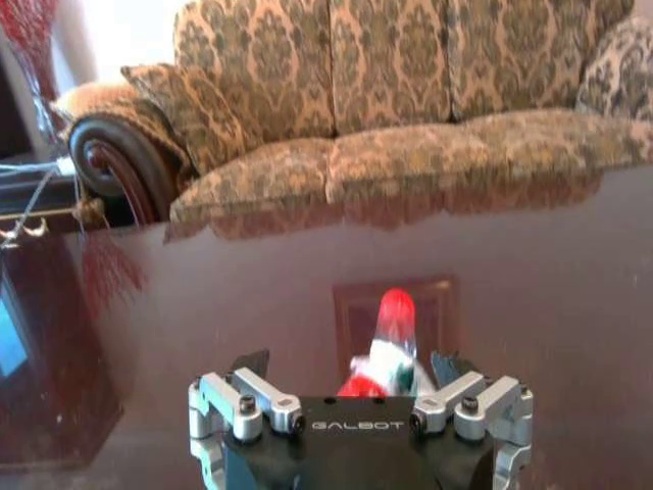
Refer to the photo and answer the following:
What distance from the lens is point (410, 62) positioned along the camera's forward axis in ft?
4.908

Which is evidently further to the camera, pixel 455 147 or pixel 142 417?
pixel 455 147

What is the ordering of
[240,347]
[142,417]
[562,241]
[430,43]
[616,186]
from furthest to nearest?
[430,43] > [616,186] > [562,241] > [240,347] > [142,417]

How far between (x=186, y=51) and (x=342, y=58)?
0.736 m

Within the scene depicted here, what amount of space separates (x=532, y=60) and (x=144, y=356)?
5.472 ft

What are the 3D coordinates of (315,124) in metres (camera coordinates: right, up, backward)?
(-0.067, 0.444, -1.558)

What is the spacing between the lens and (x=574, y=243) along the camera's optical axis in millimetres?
466

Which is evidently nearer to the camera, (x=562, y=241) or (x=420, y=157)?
(x=562, y=241)

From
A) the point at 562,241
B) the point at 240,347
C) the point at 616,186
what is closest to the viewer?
the point at 240,347

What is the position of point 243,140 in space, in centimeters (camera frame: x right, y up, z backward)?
(-36.7, 34.9, -140.3)

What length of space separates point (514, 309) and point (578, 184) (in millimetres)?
400

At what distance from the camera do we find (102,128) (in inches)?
43.14

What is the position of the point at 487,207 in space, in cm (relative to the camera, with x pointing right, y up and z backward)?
(28.4, 5.8, -59.8)

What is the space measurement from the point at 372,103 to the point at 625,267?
1.250m

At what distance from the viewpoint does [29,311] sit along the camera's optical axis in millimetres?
494

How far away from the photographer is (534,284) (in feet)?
1.322

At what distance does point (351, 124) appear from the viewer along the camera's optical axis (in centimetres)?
154.6

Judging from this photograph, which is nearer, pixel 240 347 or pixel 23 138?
pixel 240 347

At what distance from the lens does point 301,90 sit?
1.544 meters

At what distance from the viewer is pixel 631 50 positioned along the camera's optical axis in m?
1.248

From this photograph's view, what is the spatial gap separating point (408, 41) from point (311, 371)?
1450mm

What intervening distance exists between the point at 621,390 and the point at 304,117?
144.3 cm

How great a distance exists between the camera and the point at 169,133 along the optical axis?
120.2 centimetres
